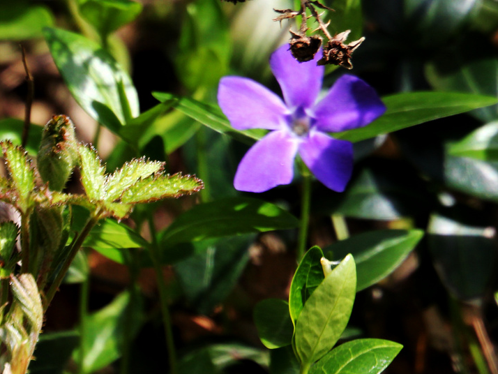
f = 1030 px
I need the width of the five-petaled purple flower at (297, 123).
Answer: 1.4 inches.
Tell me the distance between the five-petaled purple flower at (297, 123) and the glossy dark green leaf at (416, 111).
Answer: 1.2 inches.
